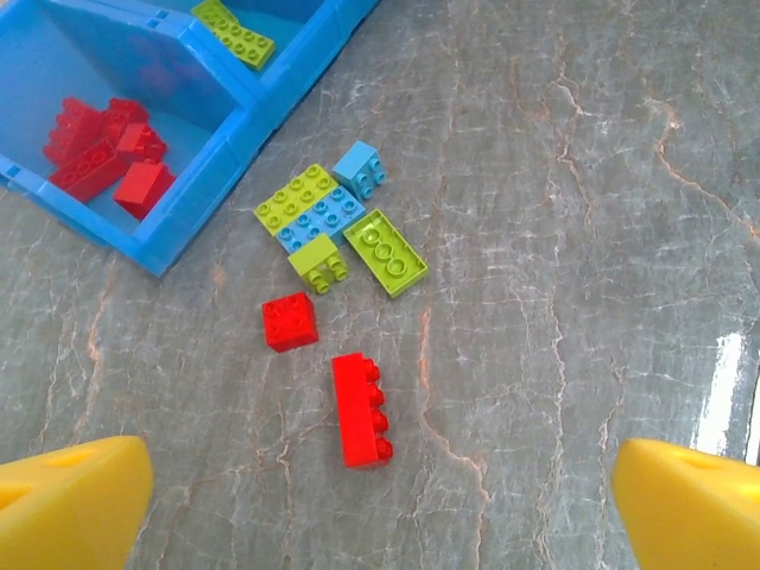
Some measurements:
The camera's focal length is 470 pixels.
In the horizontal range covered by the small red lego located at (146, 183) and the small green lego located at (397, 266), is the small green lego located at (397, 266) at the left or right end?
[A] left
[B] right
[B] right
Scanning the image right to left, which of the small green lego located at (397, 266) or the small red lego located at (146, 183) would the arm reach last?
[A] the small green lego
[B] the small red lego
[B] the small red lego
